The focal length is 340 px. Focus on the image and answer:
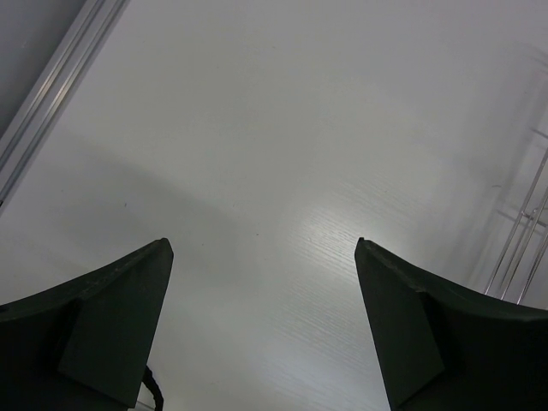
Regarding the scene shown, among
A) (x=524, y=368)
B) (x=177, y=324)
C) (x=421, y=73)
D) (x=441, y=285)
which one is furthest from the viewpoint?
(x=421, y=73)

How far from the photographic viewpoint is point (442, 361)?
0.07m

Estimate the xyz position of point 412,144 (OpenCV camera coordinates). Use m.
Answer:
(0.151, -0.069, 0.375)

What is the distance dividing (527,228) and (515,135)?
0.11 meters

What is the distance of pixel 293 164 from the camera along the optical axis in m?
0.36

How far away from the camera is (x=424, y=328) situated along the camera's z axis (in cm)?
8.3

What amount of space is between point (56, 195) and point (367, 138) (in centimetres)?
33.4

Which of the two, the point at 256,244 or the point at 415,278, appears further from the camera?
the point at 256,244

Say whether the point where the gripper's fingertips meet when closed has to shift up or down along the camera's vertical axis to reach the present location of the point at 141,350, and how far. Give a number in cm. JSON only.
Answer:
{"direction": "down", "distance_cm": 3.2}

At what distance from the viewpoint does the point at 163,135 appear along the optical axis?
1.162 ft

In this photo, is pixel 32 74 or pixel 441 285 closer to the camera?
pixel 441 285

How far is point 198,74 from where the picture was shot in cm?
36.1

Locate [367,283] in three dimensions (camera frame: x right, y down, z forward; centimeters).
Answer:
(3.6, 3.1, 13.3)

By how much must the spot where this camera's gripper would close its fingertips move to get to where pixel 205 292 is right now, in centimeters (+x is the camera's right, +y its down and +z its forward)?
(-6.8, 7.1, 19.9)

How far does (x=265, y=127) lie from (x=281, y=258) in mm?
142

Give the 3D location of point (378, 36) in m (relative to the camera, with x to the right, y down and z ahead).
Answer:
(0.116, -0.193, 0.379)

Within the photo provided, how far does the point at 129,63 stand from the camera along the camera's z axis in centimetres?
35.6

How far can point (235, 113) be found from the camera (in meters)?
0.36

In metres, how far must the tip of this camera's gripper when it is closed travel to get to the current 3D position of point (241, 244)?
0.21

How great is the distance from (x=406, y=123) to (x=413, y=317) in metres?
0.33

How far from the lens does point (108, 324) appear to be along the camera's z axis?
0.09m

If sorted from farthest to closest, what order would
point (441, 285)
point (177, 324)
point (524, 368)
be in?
1. point (177, 324)
2. point (441, 285)
3. point (524, 368)

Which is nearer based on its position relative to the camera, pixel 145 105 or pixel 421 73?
pixel 145 105

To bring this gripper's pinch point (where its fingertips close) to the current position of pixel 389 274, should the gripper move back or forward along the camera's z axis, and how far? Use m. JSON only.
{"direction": "back", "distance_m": 0.042}

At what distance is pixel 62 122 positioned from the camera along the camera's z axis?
13.62 inches

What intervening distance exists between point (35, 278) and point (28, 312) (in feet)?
1.08

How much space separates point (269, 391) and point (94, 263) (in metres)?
0.22
